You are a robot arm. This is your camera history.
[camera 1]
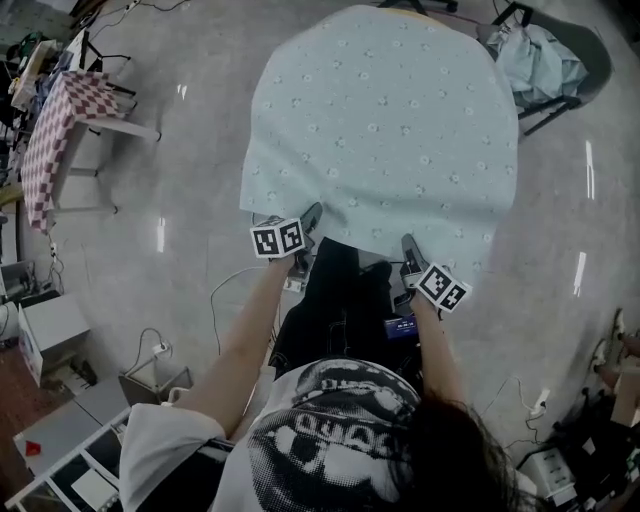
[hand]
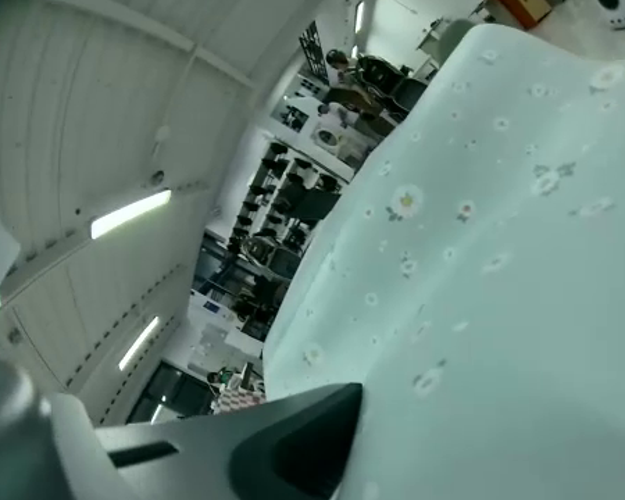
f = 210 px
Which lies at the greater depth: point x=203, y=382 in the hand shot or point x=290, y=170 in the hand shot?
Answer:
point x=203, y=382 in the hand shot
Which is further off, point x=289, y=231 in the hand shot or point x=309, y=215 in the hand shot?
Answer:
point x=289, y=231 in the hand shot
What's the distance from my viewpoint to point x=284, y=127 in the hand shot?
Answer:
approx. 327 cm
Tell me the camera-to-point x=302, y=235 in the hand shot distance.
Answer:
approx. 359 cm
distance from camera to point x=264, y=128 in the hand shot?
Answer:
approx. 331 cm
